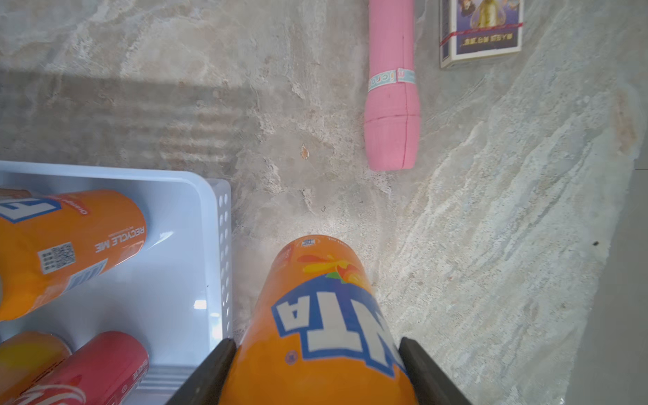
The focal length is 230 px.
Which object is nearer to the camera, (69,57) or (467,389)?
(69,57)

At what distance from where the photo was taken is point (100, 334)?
0.232 metres

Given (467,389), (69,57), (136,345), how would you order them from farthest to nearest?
(467,389) → (136,345) → (69,57)

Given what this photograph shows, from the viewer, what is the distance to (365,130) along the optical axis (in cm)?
20.3

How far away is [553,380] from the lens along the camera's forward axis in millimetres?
286

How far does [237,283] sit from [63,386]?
0.480ft

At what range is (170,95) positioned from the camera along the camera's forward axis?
21.4cm

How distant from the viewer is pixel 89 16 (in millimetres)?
202

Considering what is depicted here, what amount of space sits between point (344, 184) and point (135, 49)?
0.713 feet

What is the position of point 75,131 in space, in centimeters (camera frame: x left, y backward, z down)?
(23.0, -21.2, -6.1)

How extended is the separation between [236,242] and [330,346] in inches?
7.60

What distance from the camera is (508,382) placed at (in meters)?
0.282

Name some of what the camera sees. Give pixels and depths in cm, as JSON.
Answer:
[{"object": "orange can", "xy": [318, 320], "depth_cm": 7.2}]

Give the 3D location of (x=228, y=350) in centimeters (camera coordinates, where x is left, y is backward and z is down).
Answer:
(3.3, -7.8, 4.7)

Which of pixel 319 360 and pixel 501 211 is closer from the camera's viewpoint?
pixel 319 360

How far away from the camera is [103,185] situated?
214mm

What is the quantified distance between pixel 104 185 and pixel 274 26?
20.7 centimetres

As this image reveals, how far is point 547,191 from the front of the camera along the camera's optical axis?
0.817 ft
